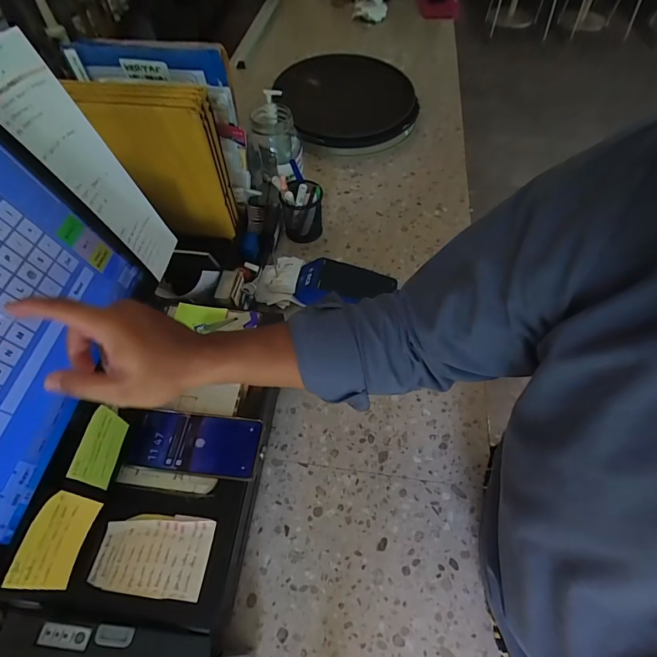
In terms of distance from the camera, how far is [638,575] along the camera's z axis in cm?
21.6

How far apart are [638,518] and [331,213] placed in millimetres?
800

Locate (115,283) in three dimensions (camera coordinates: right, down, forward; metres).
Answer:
(-0.250, -0.053, 0.454)

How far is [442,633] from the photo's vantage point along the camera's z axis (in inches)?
19.01

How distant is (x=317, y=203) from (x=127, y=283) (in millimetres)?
438

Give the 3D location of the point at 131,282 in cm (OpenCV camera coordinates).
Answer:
(-24.1, -5.6, 47.2)

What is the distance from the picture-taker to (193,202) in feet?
2.16

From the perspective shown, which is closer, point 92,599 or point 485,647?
point 92,599

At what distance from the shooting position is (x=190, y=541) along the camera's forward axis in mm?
441

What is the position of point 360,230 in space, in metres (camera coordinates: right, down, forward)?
(0.071, -0.220, 0.874)

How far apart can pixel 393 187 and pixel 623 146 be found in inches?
31.50

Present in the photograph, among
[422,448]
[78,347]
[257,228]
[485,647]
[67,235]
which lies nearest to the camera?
[78,347]

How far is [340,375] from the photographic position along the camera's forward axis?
0.41 metres

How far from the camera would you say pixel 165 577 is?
1.381 feet

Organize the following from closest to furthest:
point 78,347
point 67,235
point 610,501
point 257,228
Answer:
point 610,501 < point 78,347 < point 67,235 < point 257,228

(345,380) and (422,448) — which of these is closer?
(345,380)

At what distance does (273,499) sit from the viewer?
567 mm

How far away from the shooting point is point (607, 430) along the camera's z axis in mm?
207

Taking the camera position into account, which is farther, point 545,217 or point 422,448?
point 422,448

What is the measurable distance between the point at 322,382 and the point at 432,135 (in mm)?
971

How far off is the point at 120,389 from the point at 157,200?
445mm

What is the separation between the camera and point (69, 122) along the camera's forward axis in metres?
0.40

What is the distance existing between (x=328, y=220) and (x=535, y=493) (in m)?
0.73
